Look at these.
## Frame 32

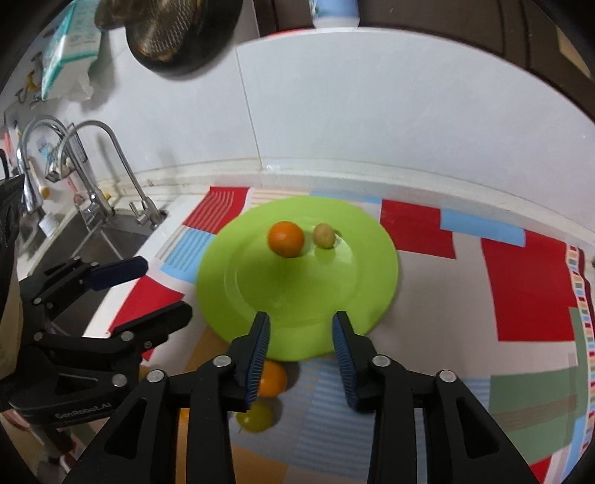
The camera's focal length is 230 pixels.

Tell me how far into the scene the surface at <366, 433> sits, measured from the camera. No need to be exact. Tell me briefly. That's 134 millimetres.
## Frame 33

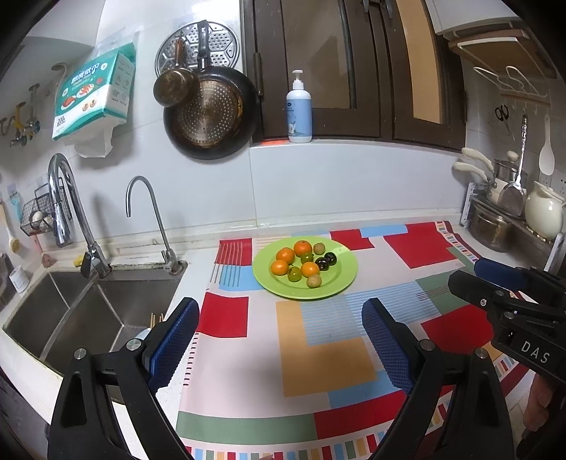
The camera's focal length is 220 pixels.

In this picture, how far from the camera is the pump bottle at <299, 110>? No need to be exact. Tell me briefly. I'd estimate 432 millimetres.
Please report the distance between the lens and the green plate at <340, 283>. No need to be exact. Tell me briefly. 384 millimetres, roughly.
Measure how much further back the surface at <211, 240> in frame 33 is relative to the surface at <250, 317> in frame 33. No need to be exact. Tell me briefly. About 208 millimetres.
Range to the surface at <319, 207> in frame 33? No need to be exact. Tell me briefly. 549 millimetres from the camera.
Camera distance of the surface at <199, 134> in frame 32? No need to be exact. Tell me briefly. 317 millimetres, roughly.
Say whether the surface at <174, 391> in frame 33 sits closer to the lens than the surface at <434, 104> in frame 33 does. yes
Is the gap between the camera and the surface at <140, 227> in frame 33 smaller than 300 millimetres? no
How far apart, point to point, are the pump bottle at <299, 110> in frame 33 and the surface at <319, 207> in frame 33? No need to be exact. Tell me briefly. Straight line: 249 millimetres.
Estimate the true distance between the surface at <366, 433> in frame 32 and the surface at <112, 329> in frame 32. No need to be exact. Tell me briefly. Around 298 millimetres.
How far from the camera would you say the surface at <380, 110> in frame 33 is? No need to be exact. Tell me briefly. I'd estimate 486 millimetres.
